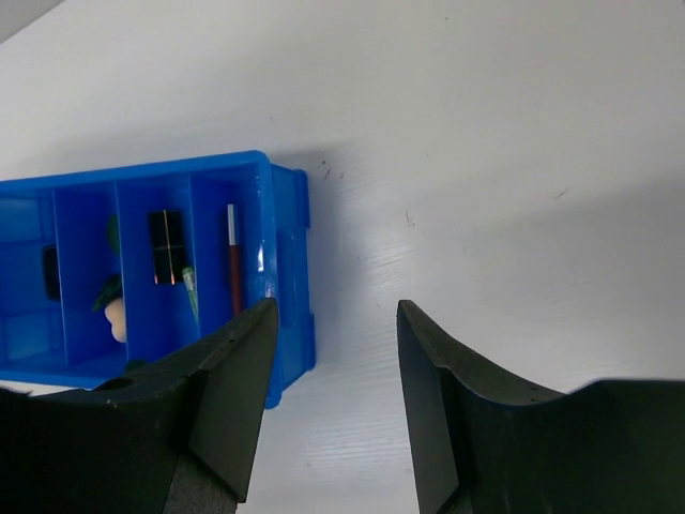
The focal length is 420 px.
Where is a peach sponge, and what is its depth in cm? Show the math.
Position in the image: (118, 319)
Edges: (114, 300), (116, 341)
Apparent size = sqrt((116 - 114)**2 + (341 - 300)**2) = 41 px
Real size ~ 4.2 cm
Depth = focal length * real size / apparent size = 420 * 4.2 / 41 = 43.0 cm
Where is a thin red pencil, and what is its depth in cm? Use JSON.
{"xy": [233, 257], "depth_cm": 40.4}
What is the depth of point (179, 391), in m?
0.07
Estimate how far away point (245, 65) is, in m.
0.40
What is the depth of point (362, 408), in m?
0.39
